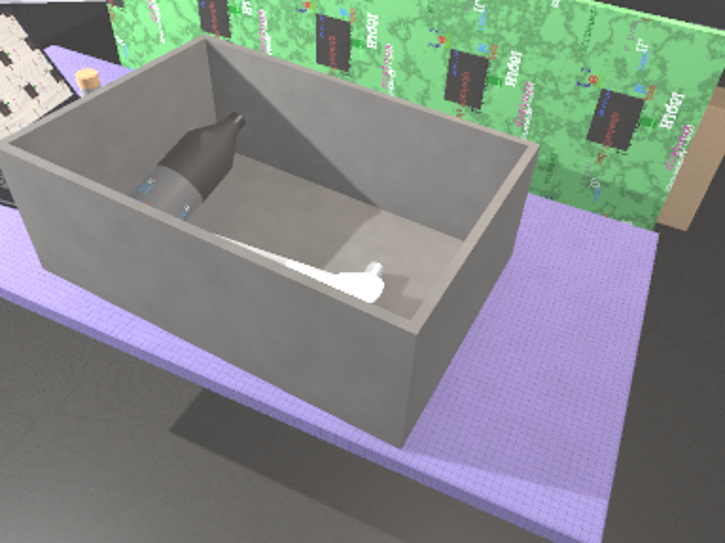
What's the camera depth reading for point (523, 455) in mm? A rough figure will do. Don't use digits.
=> seven hundred ninety-two millimetres
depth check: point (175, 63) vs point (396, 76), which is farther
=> point (396, 76)
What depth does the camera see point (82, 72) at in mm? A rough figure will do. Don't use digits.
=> nine hundred fifty-two millimetres
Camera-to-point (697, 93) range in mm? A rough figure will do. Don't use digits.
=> one thousand eighty-nine millimetres
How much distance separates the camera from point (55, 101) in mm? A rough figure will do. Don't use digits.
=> one thousand two hundred seventy-one millimetres
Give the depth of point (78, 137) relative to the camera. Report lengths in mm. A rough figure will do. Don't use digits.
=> nine hundred thirty-two millimetres
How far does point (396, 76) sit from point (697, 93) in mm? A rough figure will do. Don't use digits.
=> five hundred ninety-eight millimetres
